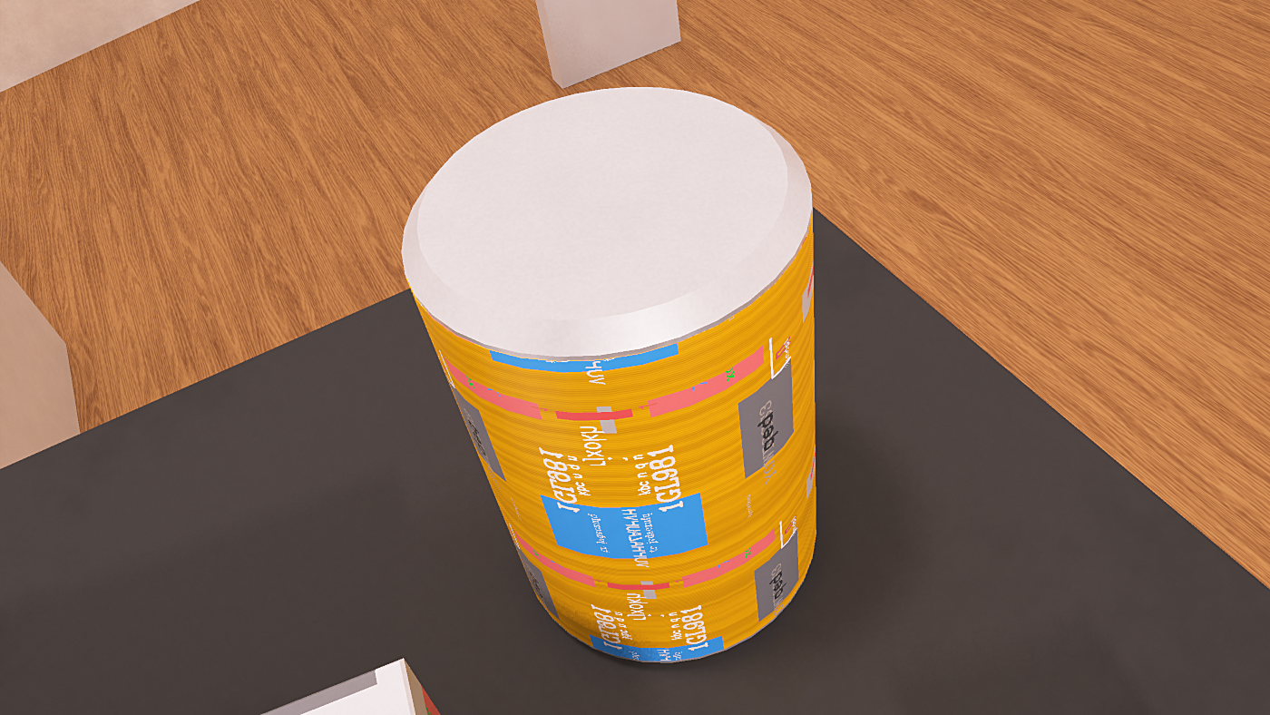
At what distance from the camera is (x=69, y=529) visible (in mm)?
283

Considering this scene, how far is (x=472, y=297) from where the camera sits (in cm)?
16.0

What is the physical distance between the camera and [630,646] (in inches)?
8.73

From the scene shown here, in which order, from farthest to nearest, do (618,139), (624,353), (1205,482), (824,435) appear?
(1205,482)
(824,435)
(618,139)
(624,353)

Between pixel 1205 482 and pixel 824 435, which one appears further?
pixel 1205 482

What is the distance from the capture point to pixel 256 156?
7.166ft

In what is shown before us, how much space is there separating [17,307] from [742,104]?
4.560 feet

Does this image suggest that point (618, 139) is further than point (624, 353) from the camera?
Yes

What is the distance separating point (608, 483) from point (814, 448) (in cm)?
5.9

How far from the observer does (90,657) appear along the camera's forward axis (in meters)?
0.252

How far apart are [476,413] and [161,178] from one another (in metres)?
2.276

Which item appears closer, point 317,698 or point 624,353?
point 624,353

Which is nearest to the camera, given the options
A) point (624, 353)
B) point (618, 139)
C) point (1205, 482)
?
point (624, 353)

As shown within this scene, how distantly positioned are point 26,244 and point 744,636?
7.463 ft

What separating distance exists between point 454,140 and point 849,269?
1914mm

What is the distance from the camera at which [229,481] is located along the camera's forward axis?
287mm

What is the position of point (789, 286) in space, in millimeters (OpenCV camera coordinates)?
(26, -12, 165)

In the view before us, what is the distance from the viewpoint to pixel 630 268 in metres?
0.159

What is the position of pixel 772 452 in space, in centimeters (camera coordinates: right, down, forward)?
(2.6, 1.8, 18.7)

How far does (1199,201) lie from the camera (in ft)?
5.474

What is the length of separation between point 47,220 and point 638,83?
1306 millimetres

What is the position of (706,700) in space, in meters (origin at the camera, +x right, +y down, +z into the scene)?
(0.016, 0.077, 0.222)

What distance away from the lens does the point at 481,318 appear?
0.518 feet
